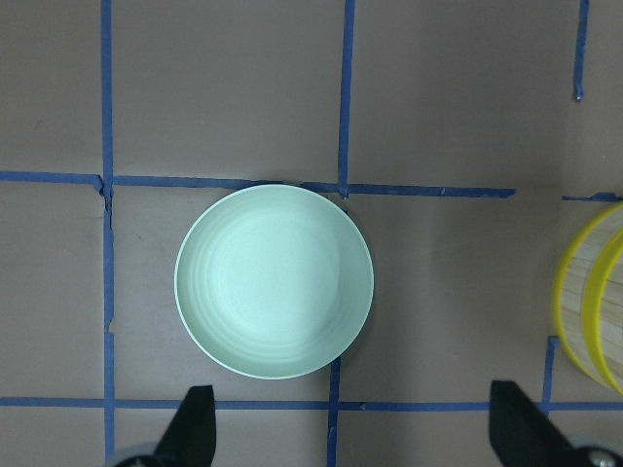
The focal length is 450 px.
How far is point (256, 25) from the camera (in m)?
0.46
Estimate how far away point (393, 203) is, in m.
0.48
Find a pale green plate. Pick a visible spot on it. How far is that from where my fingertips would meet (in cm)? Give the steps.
Where the fingertips would meet: pixel (349, 397), depth ~ 16.0 cm
Pale green plate: pixel (275, 277), depth ~ 48.1 cm
Forward = object depth - fingertip depth = 48.1 - 16.0 = 32.1 cm
Right of the fingertips ~ -5.3 cm
Down from the fingertips ~ -1.2 cm
Distance = sqrt(forward**2 + right**2 + down**2) = sqrt(32.1**2 + (-5.3)**2 + (-1.2)**2) = 32.6 cm
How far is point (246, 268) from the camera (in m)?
0.48
